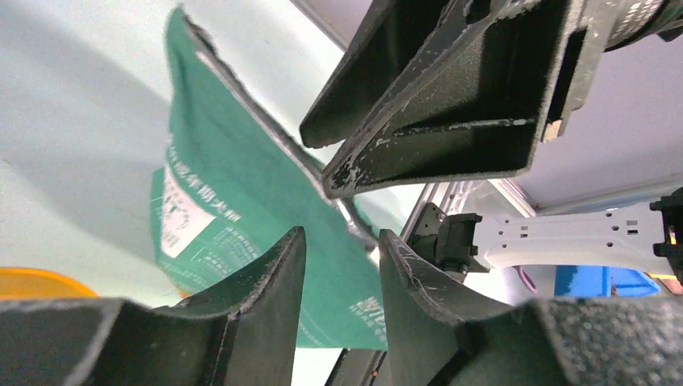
Sideways move to line up with the yellow double-bowl feeder at x=26, y=283, please. Reply in plain English.
The side-to-side move that centers the gripper on the yellow double-bowl feeder at x=26, y=283 is 31.7 cm to the left.

Could you estimate how far the yellow double-bowl feeder at x=26, y=283 is from the camera? Reply in plain English.
From the lens, the yellow double-bowl feeder at x=26, y=283 is about 34.6 cm away.

